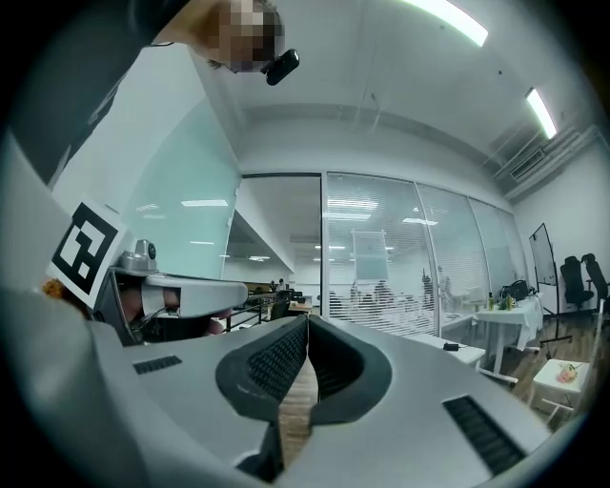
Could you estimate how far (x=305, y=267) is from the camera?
5.34 metres

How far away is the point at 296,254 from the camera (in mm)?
5457

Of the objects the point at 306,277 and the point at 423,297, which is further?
the point at 306,277

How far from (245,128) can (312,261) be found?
14.842 feet

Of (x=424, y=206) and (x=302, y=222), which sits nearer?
(x=424, y=206)

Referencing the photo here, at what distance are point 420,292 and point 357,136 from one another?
2.02 metres

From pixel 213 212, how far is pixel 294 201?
2.26m

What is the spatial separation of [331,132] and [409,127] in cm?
136.0

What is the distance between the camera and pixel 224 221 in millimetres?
1231

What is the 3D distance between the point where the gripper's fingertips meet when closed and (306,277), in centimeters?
524.7

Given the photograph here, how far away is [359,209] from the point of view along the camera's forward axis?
132.8 centimetres

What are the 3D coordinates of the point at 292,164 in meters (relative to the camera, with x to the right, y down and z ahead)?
(-0.165, -0.898, 1.468)

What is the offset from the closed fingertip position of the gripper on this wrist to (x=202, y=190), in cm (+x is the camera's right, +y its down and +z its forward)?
(-78.4, -47.3, 80.6)

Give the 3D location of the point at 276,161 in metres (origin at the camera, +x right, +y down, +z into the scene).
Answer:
(-0.343, -0.955, 1.486)

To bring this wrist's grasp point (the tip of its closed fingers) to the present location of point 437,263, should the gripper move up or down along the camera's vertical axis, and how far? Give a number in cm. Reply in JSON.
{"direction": "down", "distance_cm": 12.5}

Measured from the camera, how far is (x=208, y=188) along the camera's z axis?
973mm

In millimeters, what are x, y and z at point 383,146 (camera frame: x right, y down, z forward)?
(1034, -1342, 1589)

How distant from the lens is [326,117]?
5.695 feet

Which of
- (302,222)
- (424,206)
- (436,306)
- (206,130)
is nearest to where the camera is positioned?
(206,130)

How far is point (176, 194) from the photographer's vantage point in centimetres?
68.9

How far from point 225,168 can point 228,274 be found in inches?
214.58

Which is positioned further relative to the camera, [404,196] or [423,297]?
[404,196]

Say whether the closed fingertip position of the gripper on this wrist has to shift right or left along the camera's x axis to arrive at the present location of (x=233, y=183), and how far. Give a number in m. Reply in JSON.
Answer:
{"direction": "left", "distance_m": 0.747}

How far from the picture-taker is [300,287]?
201.24 inches

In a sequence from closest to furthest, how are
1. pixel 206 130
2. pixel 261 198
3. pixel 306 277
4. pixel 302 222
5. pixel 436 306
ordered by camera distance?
pixel 206 130
pixel 436 306
pixel 261 198
pixel 302 222
pixel 306 277

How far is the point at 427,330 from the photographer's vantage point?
97.4 cm

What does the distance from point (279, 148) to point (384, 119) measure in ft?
5.54
